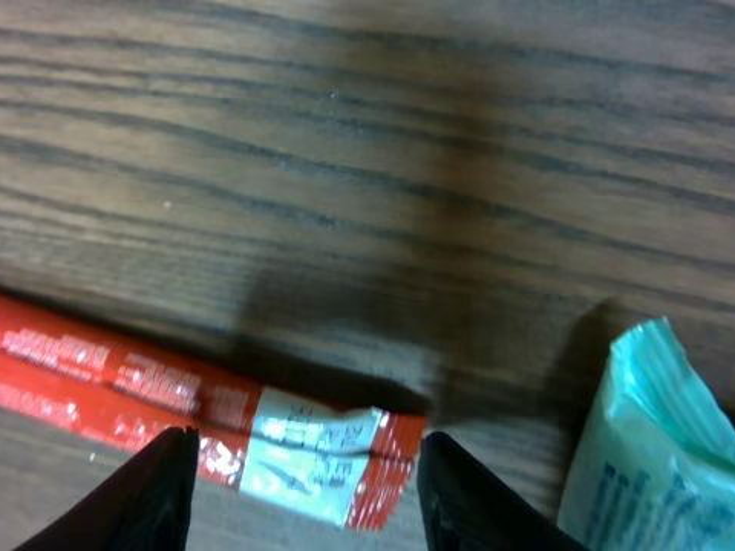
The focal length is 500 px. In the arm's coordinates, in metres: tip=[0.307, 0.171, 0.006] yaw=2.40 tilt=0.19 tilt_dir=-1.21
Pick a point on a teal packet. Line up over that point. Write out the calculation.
Teal packet: pixel (679, 484)
Spot straight below the gripper: (314, 433)
Error right in the picture ≈ 0.055 m
Error up in the picture ≈ 0.014 m, ignoring height (the point only appears below the landing spot because of the viewpoint)
Picture right, in the arm's axes = (cos(yaw), sin(yaw)) = (cos(2.40), sin(2.40)) = (-0.737, 0.675)
Picture up, in the arm's axes = (-sin(yaw), cos(yaw)) = (-0.675, -0.737)
Move = error right * picture right + error up * picture up = 0.055 * (-0.737, 0.675) + 0.014 * (-0.675, -0.737) = (-0.050, 0.027) m
Target = tip + move = (0.307, 0.171) + (-0.050, 0.027) = (0.257, 0.198) m
Length of the move = sqrt((-0.050)^2 + 0.027^2) = 0.057 m
Lined up before moving (within 0.02 m)? 0.057 >= 0.02, so no
